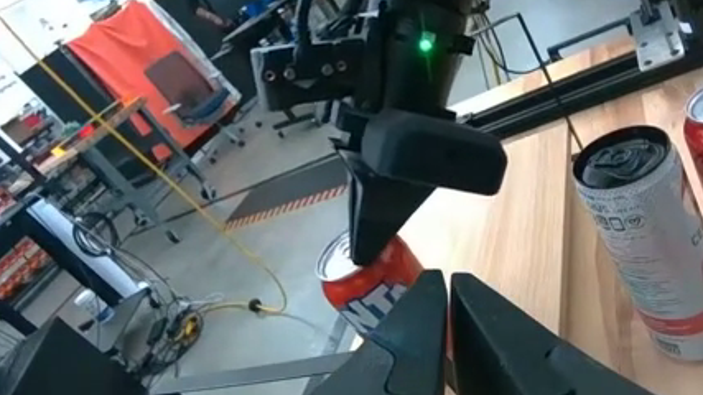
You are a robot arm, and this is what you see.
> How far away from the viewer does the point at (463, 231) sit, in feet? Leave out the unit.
1.7
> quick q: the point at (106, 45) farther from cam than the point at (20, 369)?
Yes.
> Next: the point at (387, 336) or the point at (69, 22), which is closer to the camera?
point at (387, 336)
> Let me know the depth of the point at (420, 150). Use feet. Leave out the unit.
0.7
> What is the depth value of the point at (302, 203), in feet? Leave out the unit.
11.4
